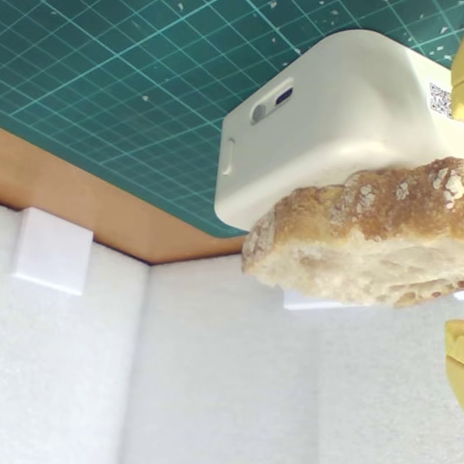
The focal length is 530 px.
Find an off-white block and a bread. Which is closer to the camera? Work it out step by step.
Off-white block: at (54, 242), depth ≈ 53.4 cm
Bread: at (404, 236), depth ≈ 20.8 cm
Depths: 20.8 < 53.4
Answer: bread
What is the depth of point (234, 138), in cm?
30.3
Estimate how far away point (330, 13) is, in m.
0.237
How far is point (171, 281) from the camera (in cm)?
61.2
